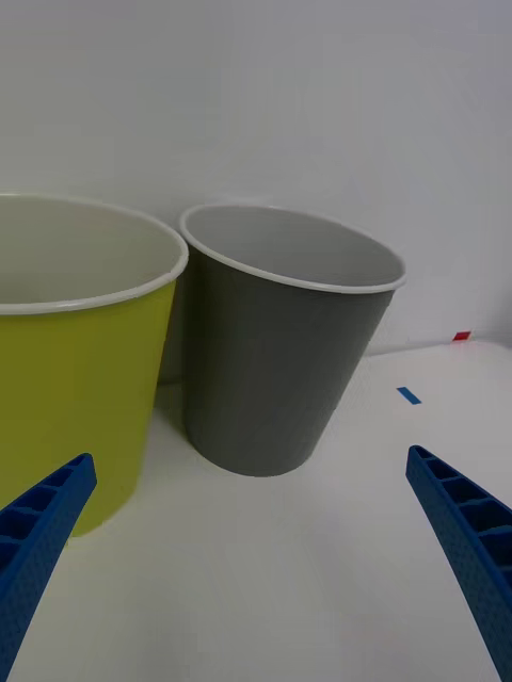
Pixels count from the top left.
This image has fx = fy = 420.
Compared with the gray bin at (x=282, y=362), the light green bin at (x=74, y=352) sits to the left in the photo.
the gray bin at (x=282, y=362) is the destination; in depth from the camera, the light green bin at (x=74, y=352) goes farther
